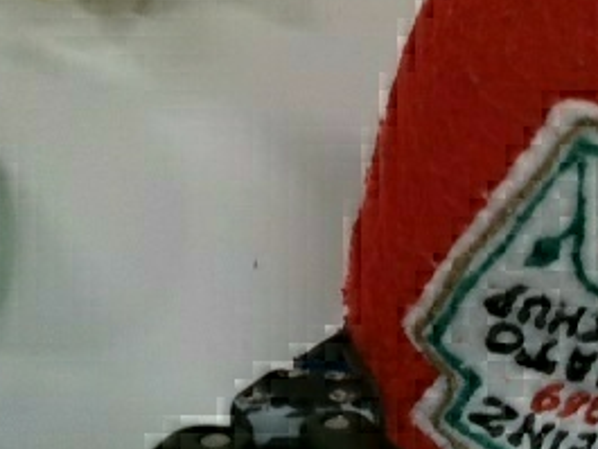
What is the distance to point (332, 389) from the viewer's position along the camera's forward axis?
0.399 feet

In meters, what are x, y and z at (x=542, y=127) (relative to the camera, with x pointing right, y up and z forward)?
(0.035, 0.014, 0.099)

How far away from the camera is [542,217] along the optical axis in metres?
0.104

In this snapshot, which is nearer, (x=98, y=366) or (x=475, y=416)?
(x=475, y=416)

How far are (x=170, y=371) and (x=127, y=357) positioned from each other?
0.015 m

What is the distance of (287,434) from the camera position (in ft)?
0.364

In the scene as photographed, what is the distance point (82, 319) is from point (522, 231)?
16.9 cm

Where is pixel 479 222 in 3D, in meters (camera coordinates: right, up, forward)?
(0.028, 0.000, 0.107)

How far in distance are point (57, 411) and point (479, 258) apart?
174 mm

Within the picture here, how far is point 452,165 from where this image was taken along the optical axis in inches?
4.19

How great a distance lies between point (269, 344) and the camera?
0.232 m

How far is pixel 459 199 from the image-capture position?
10.7 centimetres

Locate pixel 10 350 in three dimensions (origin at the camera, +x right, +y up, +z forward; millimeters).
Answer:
(-94, -41, 234)

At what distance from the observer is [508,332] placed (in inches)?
4.40

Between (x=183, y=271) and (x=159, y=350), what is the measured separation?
0.027m

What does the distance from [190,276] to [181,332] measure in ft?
0.062

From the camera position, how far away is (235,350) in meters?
0.232

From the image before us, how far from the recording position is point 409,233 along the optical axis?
0.114 m

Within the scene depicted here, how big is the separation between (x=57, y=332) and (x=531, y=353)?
0.169 metres

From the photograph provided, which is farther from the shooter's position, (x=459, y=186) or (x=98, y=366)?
(x=98, y=366)
